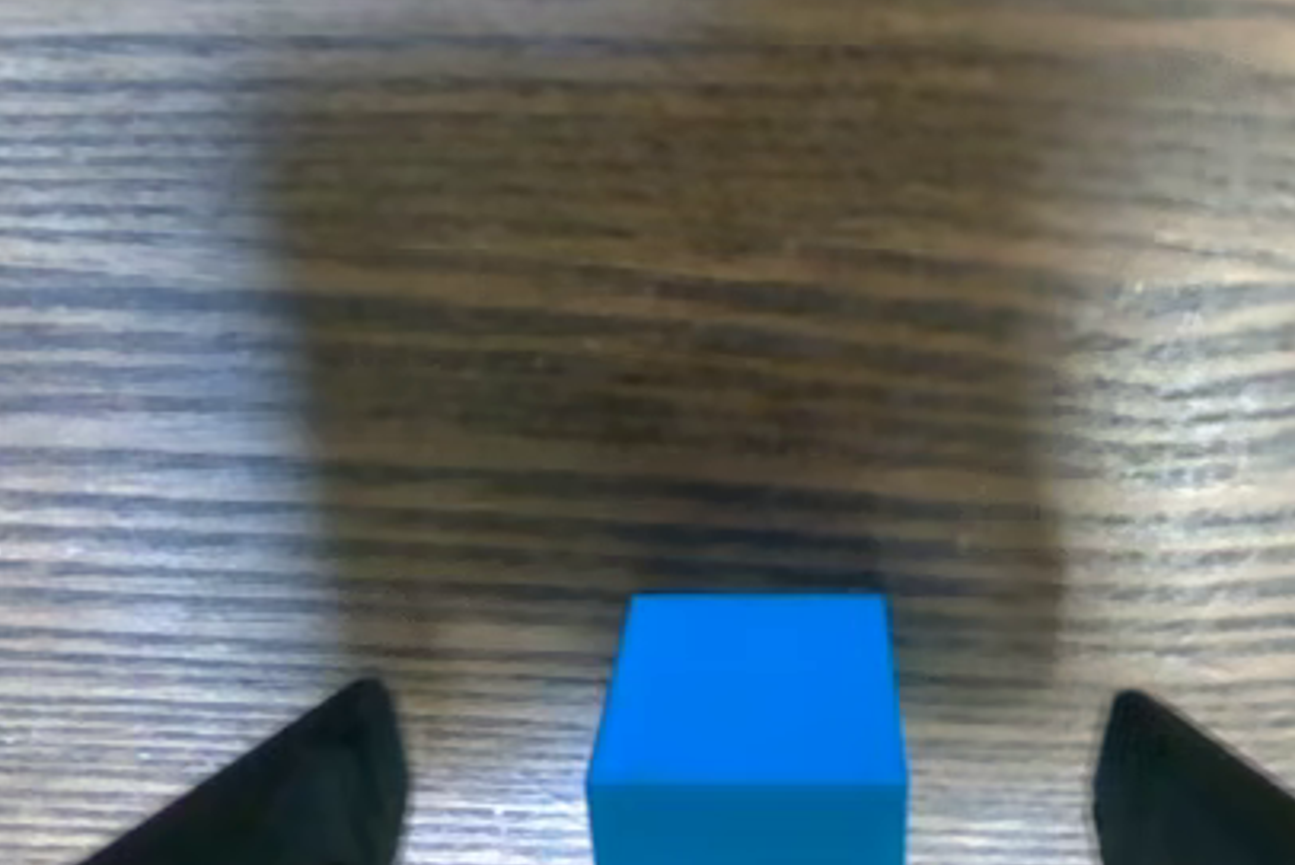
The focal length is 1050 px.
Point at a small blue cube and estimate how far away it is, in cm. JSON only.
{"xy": [751, 770], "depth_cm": 8.2}
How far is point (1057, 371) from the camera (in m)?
0.095
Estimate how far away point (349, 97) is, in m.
0.087
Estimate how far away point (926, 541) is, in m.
0.102
